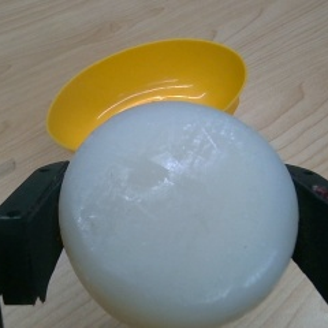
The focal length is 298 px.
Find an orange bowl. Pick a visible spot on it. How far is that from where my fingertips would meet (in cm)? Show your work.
Where the fingertips would meet: at (167, 183), depth ≈ 11.4 cm
Orange bowl: at (153, 78), depth ≈ 20.4 cm
Forward = object depth − fingertip depth = 20.4 − 11.4 = 9.0 cm
Right of the fingertips ≈ -0.2 cm
Down from the fingertips ≈ -6.6 cm
Total distance = √(forward² + right² + down²) = √(9.0² + (-0.2)² + (-6.6)²) = 11.2 cm
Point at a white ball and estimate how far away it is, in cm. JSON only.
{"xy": [179, 216], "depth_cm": 7.1}
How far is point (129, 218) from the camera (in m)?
0.07
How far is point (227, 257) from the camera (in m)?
0.07
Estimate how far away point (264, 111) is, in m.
0.24
